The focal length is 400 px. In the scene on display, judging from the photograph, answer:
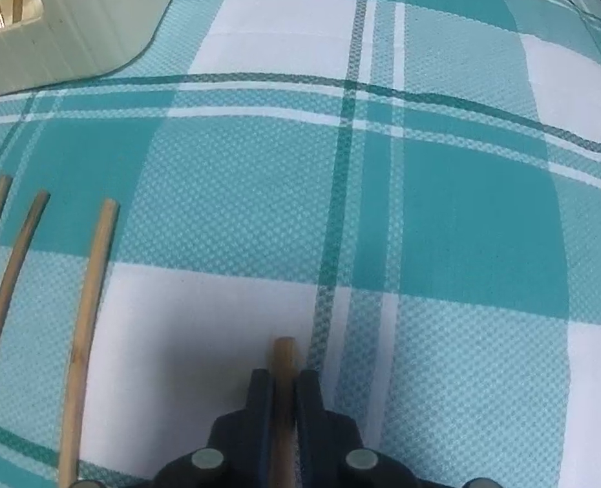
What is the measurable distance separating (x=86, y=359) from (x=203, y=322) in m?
0.046

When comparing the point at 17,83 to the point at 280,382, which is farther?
the point at 17,83

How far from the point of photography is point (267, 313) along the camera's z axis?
0.131 m

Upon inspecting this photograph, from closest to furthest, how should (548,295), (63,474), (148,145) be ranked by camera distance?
(63,474) → (548,295) → (148,145)

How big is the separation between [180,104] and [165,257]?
0.246ft

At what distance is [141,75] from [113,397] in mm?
152

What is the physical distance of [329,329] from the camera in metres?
0.129

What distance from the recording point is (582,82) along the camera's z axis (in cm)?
18.4

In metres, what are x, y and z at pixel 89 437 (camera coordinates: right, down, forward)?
(-0.073, 0.067, 0.112)

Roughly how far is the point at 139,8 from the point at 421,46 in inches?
5.81

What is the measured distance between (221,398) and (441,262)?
9.0 cm

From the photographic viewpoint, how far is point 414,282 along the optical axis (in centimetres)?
13.5

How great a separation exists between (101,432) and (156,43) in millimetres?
191

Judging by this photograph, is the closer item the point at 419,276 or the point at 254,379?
the point at 254,379

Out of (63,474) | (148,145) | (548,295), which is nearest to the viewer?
(63,474)

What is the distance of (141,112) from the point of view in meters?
0.167

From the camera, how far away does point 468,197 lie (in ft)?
0.489

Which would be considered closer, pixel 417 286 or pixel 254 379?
pixel 254 379

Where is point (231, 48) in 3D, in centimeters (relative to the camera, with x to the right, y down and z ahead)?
(-3.4, -10.0, 18.3)

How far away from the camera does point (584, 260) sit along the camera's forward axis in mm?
139

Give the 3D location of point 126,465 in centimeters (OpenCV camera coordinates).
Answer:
(-5.8, 7.4, 10.9)

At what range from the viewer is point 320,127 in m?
0.162

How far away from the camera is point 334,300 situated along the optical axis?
0.133 meters
